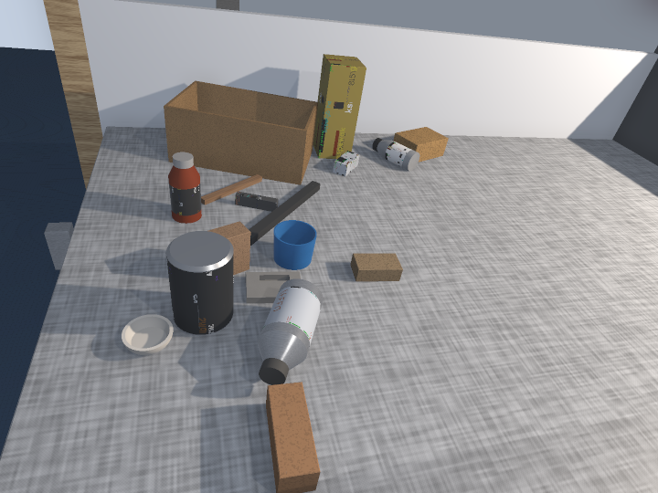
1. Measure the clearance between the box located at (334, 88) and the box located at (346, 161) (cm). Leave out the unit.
1.1
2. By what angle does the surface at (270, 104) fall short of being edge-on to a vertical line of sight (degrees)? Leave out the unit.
0
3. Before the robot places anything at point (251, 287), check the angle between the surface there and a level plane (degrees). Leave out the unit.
1
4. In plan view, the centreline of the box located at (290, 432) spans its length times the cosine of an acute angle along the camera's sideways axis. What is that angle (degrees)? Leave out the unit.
77
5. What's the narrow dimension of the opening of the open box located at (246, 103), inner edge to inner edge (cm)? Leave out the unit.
15.2
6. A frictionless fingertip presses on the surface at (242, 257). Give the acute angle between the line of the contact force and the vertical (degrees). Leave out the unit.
90
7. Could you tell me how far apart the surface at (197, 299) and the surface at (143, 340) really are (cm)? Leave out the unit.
8.7
